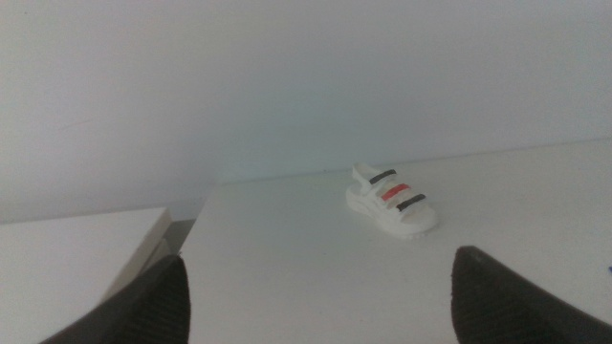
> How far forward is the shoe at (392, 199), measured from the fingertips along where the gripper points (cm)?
32.8
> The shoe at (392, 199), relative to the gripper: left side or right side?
right
